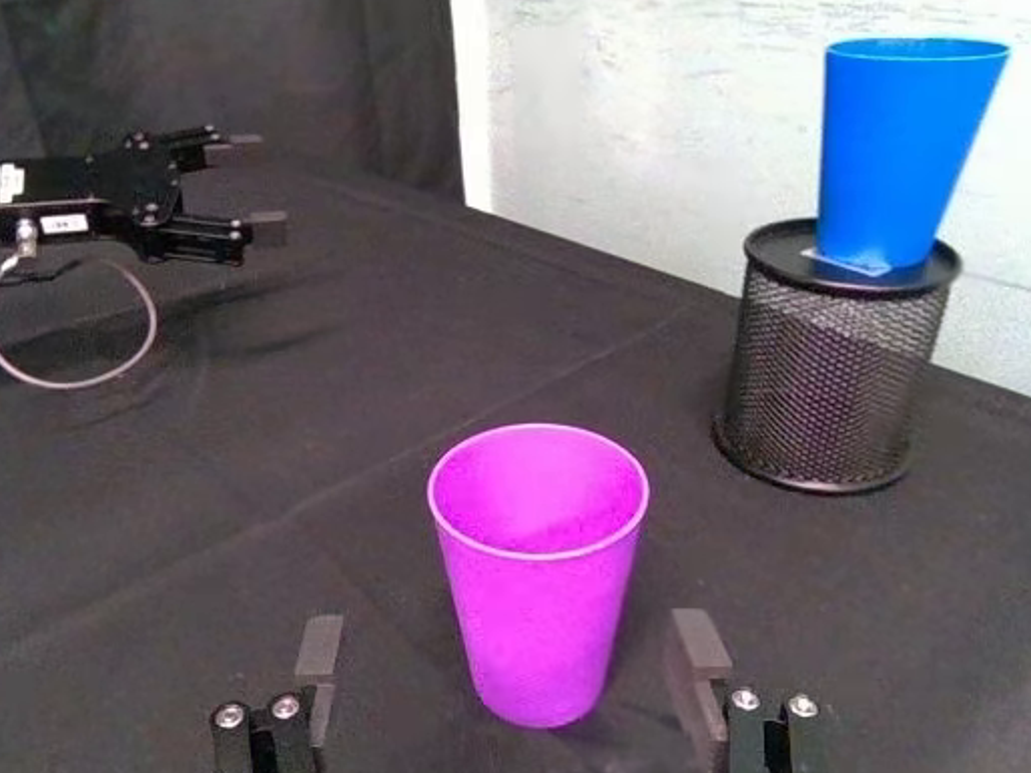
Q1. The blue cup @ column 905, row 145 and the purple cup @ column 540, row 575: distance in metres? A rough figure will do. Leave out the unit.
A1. 0.22

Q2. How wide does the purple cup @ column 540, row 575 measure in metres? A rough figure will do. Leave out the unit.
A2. 0.06

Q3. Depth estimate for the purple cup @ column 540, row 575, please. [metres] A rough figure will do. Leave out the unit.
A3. 0.21

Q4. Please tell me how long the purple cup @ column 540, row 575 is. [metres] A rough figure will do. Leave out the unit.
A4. 0.09

